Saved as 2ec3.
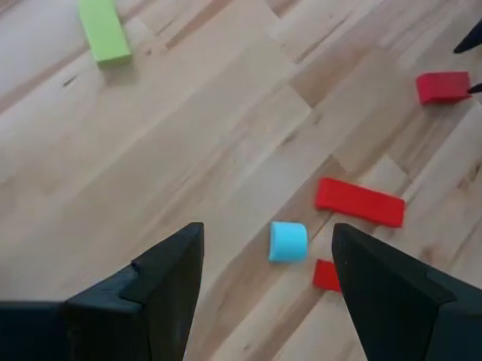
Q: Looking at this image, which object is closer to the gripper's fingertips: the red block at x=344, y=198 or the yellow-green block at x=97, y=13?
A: the red block
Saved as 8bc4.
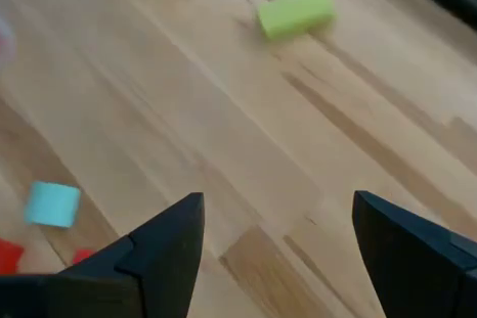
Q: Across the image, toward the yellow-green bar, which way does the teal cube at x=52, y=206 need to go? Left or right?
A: right
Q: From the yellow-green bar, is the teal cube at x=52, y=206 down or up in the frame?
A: down
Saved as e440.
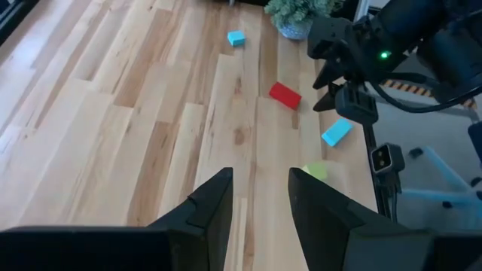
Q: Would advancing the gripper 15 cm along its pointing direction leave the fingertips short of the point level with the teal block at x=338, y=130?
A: yes
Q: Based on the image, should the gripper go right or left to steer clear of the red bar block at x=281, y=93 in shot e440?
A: left
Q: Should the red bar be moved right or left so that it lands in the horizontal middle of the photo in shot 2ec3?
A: left
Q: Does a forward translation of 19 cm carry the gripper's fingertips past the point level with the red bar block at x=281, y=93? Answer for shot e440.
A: no
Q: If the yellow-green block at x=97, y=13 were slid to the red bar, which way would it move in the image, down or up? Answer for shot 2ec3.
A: down
